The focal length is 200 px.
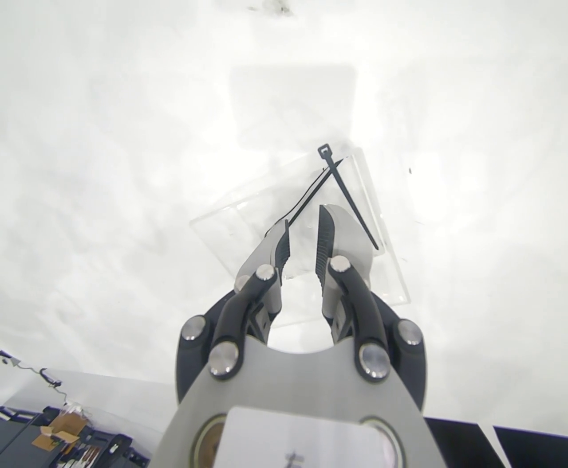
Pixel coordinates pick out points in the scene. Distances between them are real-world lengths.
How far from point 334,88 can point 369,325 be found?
0.371ft

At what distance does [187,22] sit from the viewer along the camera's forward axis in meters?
0.101

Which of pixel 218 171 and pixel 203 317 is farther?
pixel 218 171

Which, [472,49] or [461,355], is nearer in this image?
[472,49]

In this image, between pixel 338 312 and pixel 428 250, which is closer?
pixel 338 312

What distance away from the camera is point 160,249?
177mm

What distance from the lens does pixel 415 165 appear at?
11.8 centimetres

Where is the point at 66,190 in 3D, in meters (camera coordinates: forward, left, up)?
(0.158, 0.187, 0.023)

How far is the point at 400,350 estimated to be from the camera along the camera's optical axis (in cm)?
6.4

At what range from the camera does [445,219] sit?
0.131 m

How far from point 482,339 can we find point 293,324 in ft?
0.570

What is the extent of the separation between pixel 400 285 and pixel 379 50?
0.517 ft

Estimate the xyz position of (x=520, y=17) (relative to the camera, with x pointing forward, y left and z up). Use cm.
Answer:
(8.5, -9.6, 8.9)

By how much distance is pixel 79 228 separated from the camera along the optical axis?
0.175 m

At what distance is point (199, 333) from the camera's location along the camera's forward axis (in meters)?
0.067

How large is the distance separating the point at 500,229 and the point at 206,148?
20.0 cm

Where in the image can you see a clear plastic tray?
[230,220]

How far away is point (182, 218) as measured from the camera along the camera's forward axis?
15.8cm
